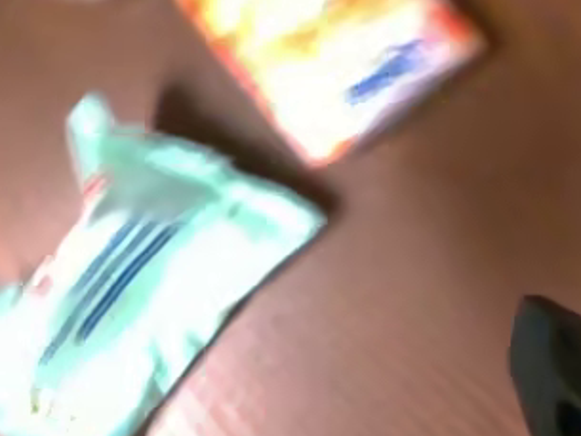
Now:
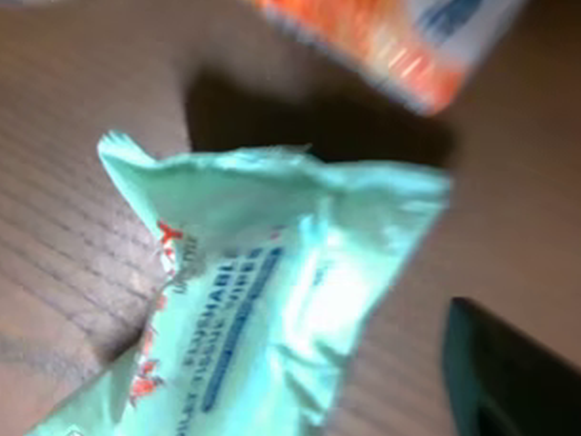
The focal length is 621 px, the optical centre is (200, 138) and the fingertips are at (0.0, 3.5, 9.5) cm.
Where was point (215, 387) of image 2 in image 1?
[91, 323]
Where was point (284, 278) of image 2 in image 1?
[175, 249]
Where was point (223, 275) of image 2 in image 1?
[127, 228]
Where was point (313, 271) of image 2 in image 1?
[200, 251]
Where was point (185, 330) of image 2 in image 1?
[82, 263]
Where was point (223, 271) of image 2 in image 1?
[128, 225]
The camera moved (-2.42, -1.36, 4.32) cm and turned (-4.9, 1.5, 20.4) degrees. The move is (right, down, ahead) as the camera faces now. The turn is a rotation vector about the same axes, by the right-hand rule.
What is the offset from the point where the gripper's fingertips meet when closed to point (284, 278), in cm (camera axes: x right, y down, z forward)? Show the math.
In image 1: (175, 249)
Lens distortion: small
With the camera's turn undone = (175, 249) rotated by (4.9, -1.5, -20.4) degrees = (190, 201)
Disparity in x = 190 - 284 = -94 px
Pixels from centre = 190 - 200 = -10 px
Depth = (focal length × move right - pixels from centre × move ahead) / disparity = (621 × (-2.42) - (-10) × 4.32) / (-94) = (-1502.82 - (-43.2)) / (-94) = -1459.62 / (-94) = 15.5 cm
Right of the camera = (x - centre x) × depth / focal length = (284 - 200) × 15.5 / 621 = 2.1 cm
Down from the camera = (y - centre y) × depth / focal length = (278 - 138) × 15.5 / 621 = 3.5 cm
Offset = (right, down, depth) - fingertips = (2.1, 3.5, 15.5) - (0.0, 3.5, 9.5) = (2.1, 0.0, 6.0) cm
Would closing now pinch that exact spot? no
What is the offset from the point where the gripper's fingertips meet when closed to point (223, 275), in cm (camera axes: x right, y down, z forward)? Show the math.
In image 1: (127, 228)
Lens distortion: small
With the camera's turn undone = (127, 228) rotated by (4.9, -1.5, -20.4) degrees = (138, 198)
Disparity in x = 138 - 223 = -85 px
Pixels from centre = 138 - 200 = -62 px
Depth = (focal length × move right - pixels from centre × move ahead) / disparity = (621 × (-2.42) - (-62) × 4.32) / (-85) = (-1502.82 - (-267.84)) / (-85) = -1234.98 / (-85) = 14.5 cm
Right of the camera = (x - centre x) × depth / focal length = (223 - 200) × 14.5 / 621 = 0.5 cm
Down from the camera = (y - centre y) × depth / focal length = (275 - 138) × 14.5 / 621 = 3.2 cm
Offset = (right, down, depth) - fingertips = (0.5, 3.2, 14.5) - (0.0, 3.5, 9.5) = (0.5, -0.3, 5.0) cm
Would closing now pinch that exact spot? no
